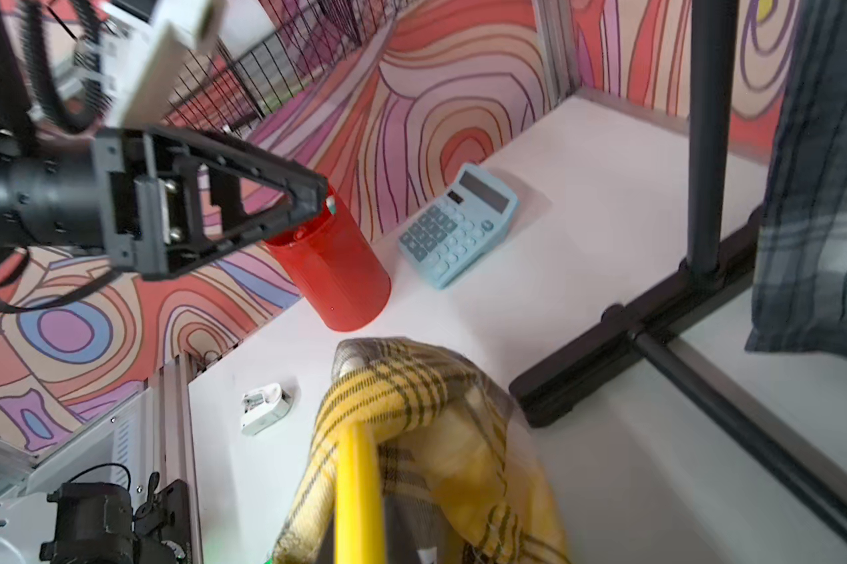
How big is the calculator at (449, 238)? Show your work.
Actual span ≈ 15.0 cm
Edges: (419, 272), (501, 182)
Span in pixels = √((501 − 419)² + (272 − 182)²) = 122 px
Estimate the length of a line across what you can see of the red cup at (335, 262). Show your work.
Actual span ≈ 9.6 cm
Edges: (300, 290), (366, 240)
Span in pixels = √((366 − 300)² + (290 − 240)²) = 83 px
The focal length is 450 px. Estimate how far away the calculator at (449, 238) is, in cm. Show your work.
Distance from the camera = focal length × actual span / span in pixels = 450 × 15.0 / 122 = 55.3 cm
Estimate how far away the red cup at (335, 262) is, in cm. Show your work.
Distance from the camera = focal length × actual span / span in pixels = 450 × 9.6 / 83 = 52.0 cm
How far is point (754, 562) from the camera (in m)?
0.29
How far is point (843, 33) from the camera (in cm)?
21.1
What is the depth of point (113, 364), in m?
0.68
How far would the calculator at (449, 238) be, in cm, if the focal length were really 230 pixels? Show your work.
Distance from the camera = focal length × actual span / span in pixels = 230 × 15.0 / 122 = 28.3 cm
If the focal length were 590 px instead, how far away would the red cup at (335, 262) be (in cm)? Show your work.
Distance from the camera = focal length × actual span / span in pixels = 590 × 9.6 / 83 = 68.2 cm
